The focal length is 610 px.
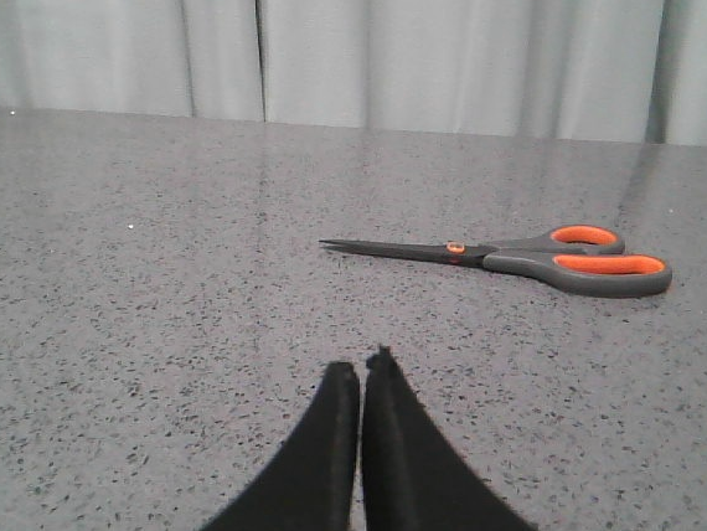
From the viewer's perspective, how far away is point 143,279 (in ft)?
1.08

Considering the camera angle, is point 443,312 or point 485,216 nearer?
point 443,312

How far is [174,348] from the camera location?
275 millimetres

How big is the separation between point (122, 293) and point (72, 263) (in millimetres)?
47

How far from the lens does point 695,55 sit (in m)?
0.59

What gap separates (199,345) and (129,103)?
0.41 metres

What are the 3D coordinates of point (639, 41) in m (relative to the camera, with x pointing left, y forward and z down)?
(-0.277, 0.582, -0.217)

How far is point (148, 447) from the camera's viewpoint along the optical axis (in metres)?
0.22

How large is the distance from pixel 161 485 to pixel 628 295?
25.5cm

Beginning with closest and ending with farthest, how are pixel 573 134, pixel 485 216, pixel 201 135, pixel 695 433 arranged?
pixel 695 433 → pixel 485 216 → pixel 201 135 → pixel 573 134

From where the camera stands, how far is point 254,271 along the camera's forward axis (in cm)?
34.2

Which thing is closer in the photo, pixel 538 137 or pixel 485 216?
pixel 485 216

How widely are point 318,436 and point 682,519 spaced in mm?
174

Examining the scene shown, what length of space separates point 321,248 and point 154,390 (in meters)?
0.15

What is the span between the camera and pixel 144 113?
614 mm

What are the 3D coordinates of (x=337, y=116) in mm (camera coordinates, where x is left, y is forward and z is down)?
(16, 613, -152)

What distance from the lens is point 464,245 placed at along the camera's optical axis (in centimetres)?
38.6

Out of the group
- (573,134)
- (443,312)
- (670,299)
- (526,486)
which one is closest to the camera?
(526,486)

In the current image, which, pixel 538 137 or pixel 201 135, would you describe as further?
pixel 538 137

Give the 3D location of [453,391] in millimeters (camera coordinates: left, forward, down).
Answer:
(-42, 257, 52)

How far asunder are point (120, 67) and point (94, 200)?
22.2cm

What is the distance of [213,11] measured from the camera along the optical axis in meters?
0.56

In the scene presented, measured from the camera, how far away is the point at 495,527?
6.8cm
